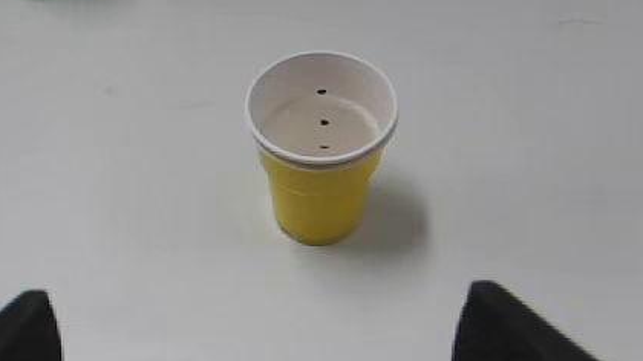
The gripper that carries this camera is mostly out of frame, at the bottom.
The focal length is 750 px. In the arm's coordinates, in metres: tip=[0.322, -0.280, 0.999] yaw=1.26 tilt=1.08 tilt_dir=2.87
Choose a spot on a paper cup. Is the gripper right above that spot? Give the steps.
Paper cup: pixel (320, 146)
Spot straight below the gripper: below the image
Offset right in the image ≈ 0.022 m
Offset up in the image ≈ 0.197 m
Image right, in the arm's axes = (cos(yaw), sin(yaw)) = (cos(1.26), sin(1.26)) = (0.306, 0.952)
Image up, in the arm's axes = (-sin(yaw), cos(yaw)) = (-0.952, 0.306)
Move = offset right * image right + offset up * image up = 0.022 * (0.306, 0.952) + 0.197 * (-0.952, 0.306) = (-0.181, 0.081) m
Target = tip + move = (0.322, -0.280) + (-0.181, 0.081) = (0.141, -0.199) m
Length of the move = sqrt((-0.181)^2 + 0.081^2) = 0.198 m
Lined up (within 0.02 m)? 0.198 >= 0.02, so no
